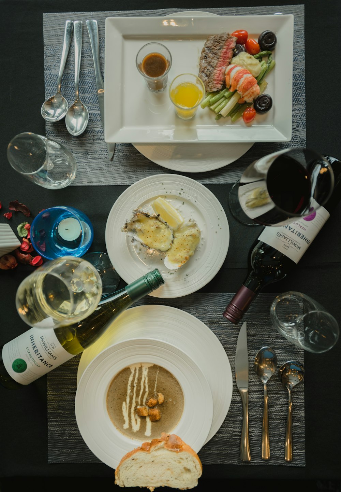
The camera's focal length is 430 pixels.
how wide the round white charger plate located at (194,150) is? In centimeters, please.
27.1 centimeters

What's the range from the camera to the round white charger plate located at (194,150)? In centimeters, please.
73.2 centimeters

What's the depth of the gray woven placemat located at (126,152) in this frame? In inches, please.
29.4 inches

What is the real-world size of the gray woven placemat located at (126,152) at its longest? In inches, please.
17.8 inches

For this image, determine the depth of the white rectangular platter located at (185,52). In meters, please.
0.737 meters

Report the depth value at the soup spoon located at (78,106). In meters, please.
0.741 meters

